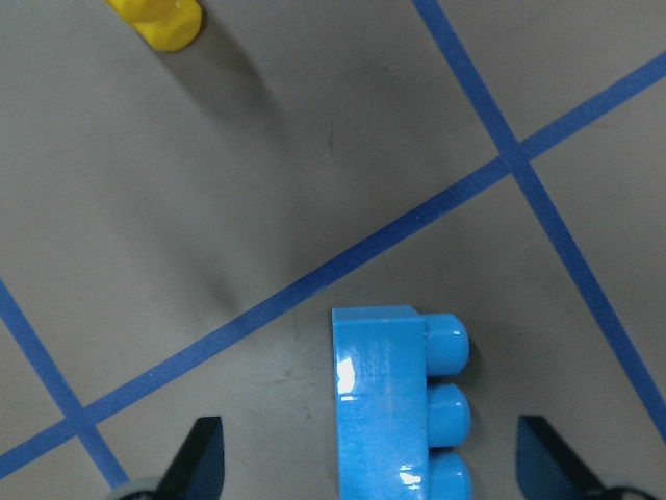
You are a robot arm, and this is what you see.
Input: Looking down the gripper's axis, how far ahead of the tips is the block at (380, 406) in inches? Format: JSON
Output: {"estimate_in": 1.5}
Input: How far should the hand move laterally to line up with the block at (380, 406) in inches? Format: JSON Use signs: + is right.
Output: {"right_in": 0.2}
